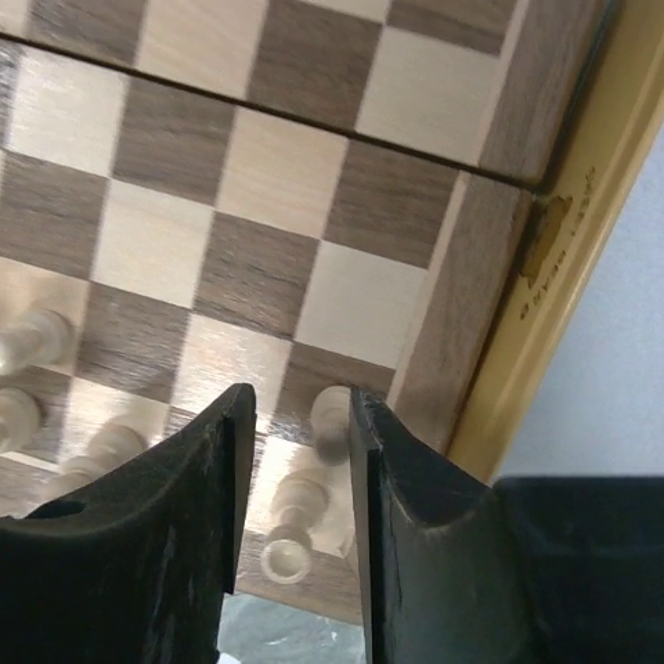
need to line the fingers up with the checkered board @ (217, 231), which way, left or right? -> left
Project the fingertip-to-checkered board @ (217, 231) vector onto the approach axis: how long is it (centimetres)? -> 5
